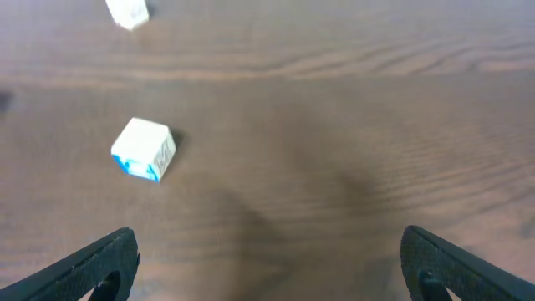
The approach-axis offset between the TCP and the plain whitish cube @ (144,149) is 9.9cm.
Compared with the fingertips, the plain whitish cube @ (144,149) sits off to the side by 8.5cm to the left.
